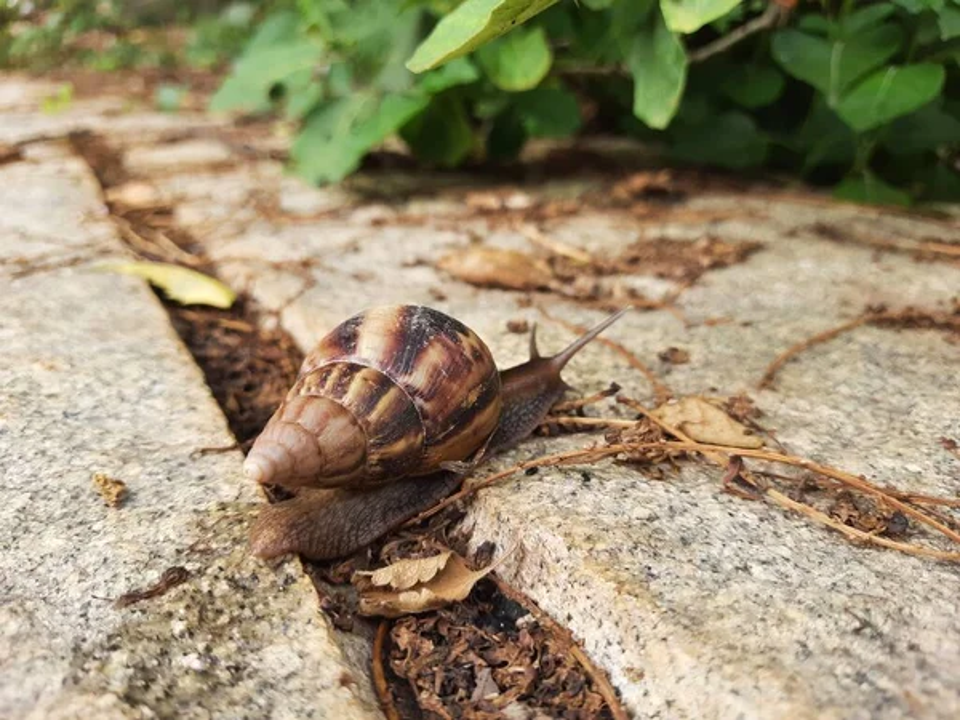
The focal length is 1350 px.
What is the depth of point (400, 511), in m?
0.334
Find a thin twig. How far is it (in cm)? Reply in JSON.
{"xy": [624, 354], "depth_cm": 39.8}
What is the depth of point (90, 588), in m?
0.302
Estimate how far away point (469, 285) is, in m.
0.455
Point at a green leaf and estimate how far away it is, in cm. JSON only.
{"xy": [178, 282], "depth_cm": 44.5}
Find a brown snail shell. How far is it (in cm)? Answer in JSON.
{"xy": [381, 402], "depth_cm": 33.0}
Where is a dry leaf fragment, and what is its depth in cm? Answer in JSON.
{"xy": [418, 592], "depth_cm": 31.1}
